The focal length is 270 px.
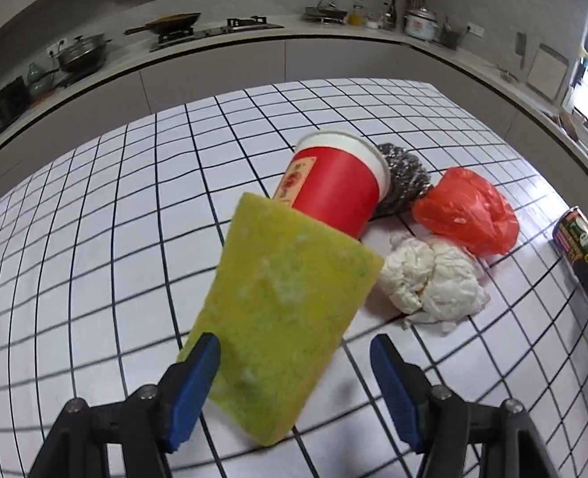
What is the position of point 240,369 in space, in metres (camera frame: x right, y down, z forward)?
(-0.025, 0.061, 0.115)

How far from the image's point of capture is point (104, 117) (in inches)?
41.90

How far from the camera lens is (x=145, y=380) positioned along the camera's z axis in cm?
13.4

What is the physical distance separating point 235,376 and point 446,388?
9.4cm

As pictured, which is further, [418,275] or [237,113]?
[237,113]

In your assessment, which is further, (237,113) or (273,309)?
(237,113)

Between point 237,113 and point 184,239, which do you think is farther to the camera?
point 237,113

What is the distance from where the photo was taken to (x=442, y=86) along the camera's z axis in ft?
4.210

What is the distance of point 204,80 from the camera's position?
1183 mm

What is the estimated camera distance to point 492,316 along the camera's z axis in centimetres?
16.4

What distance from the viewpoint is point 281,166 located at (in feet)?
0.841

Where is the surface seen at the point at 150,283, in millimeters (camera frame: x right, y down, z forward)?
(-106, 30, 177)

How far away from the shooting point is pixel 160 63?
3.331 ft

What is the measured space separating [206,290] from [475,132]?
468 millimetres

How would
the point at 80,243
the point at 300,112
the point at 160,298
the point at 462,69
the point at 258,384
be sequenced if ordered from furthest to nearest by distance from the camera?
the point at 462,69
the point at 300,112
the point at 80,243
the point at 160,298
the point at 258,384

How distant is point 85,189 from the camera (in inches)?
9.75

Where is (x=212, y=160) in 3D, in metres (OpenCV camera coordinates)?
(-0.083, -0.083, 0.265)

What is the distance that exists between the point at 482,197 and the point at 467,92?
1.517m

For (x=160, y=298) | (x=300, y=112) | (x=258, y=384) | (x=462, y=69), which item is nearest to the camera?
(x=258, y=384)

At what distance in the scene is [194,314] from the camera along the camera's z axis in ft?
0.533

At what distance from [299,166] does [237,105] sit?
10.13 inches

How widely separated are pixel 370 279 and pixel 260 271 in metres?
0.047

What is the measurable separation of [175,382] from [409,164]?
203 mm
